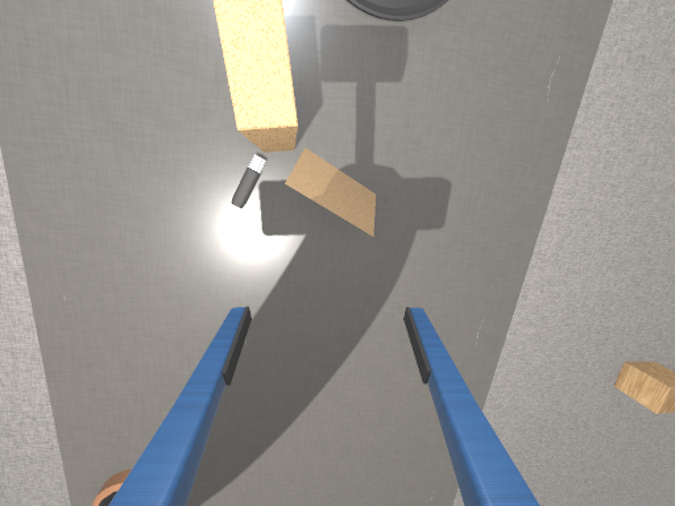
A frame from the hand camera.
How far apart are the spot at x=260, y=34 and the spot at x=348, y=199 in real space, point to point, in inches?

6

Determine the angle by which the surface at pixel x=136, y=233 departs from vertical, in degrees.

90

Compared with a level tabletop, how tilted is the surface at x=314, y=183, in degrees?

58

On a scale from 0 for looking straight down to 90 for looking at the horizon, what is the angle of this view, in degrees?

19

